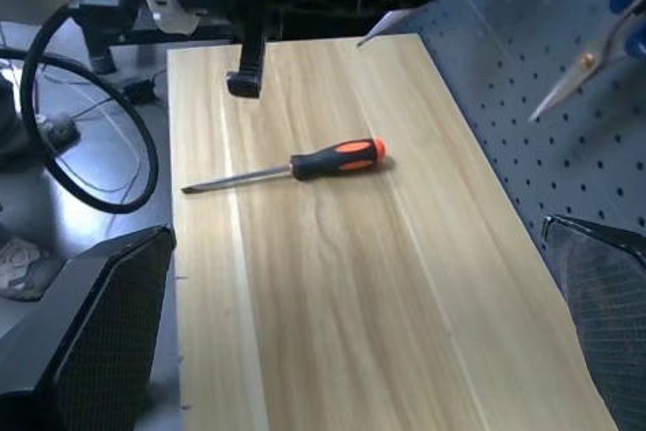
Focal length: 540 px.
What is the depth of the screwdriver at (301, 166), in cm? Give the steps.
Physical size ≈ 18.0 cm
Opposite edges: (182, 190), (385, 150)
Size in the image = √((385 − 182)² + (190 − 150)²) = 207 px
Depth = focal length × physical size / size in the image = 540 × 18.0 / 207 = 47.0 cm
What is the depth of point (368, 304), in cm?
39.5
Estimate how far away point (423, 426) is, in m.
0.341
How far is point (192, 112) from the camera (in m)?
0.517
